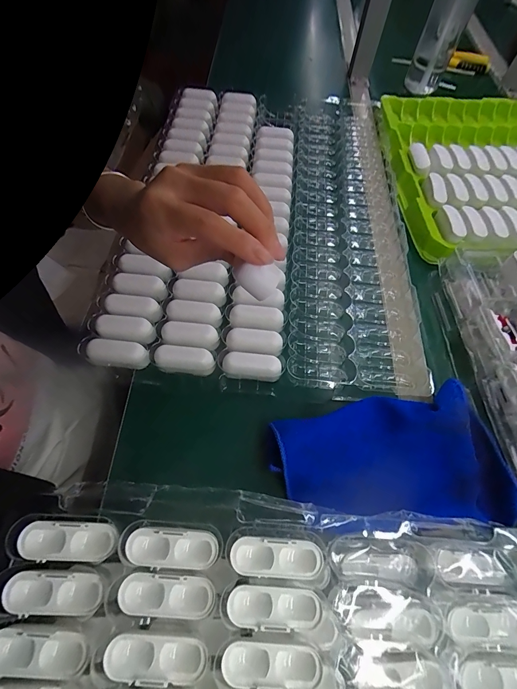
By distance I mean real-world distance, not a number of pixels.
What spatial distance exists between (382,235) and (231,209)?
13.68 inches

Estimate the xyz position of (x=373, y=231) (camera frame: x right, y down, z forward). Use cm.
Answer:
(17.2, -16.9, 47.8)

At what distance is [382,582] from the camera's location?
24.8cm

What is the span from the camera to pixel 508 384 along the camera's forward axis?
34.1 centimetres

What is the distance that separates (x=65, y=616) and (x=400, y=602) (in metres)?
0.243

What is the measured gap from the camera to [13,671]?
0.666 feet

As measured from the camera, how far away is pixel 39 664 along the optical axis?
8.08 inches

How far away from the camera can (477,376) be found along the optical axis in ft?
1.178

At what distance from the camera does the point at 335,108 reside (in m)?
0.610

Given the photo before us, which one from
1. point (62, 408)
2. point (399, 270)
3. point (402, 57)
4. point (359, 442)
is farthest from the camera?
point (402, 57)

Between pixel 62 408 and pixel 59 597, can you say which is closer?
pixel 59 597

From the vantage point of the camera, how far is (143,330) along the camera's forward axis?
0.367 metres

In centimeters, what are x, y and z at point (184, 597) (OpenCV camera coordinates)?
(-5.4, 18.4, 23.2)

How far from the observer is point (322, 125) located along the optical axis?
1.991ft

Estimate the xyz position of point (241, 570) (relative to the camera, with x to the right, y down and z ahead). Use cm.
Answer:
(-1.3, 16.2, 22.9)

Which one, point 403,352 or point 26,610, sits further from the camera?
point 403,352

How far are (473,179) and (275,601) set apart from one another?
63.2cm

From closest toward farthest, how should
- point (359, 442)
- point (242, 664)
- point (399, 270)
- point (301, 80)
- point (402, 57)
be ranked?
1. point (242, 664)
2. point (359, 442)
3. point (399, 270)
4. point (402, 57)
5. point (301, 80)

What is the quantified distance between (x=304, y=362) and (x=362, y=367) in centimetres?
6.9

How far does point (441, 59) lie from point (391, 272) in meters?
0.697

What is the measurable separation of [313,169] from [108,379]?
18.47 inches

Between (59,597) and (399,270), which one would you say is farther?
(399,270)

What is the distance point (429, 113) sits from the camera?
0.653m
